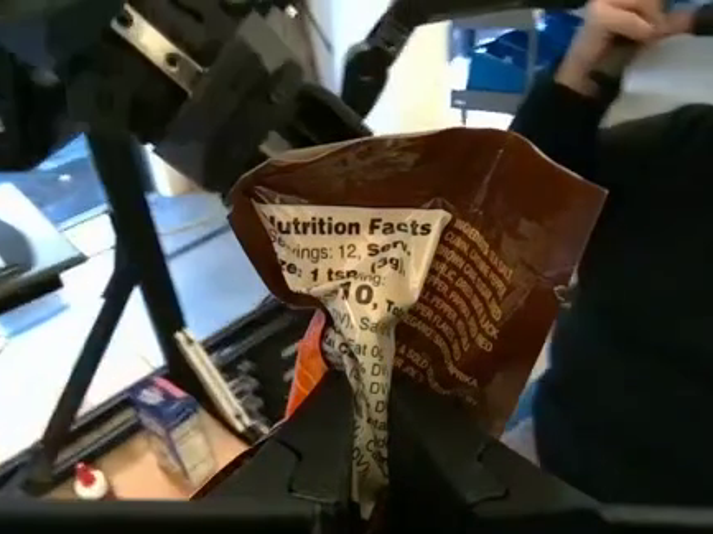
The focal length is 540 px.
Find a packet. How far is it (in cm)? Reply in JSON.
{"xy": [415, 233], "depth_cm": 8.6}
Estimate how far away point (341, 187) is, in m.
0.088
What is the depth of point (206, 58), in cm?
20.0
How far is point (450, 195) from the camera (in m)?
0.086
